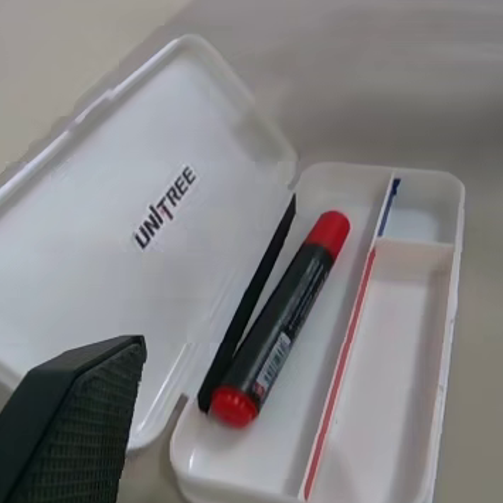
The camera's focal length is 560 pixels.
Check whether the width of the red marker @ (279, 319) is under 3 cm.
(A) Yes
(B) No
A
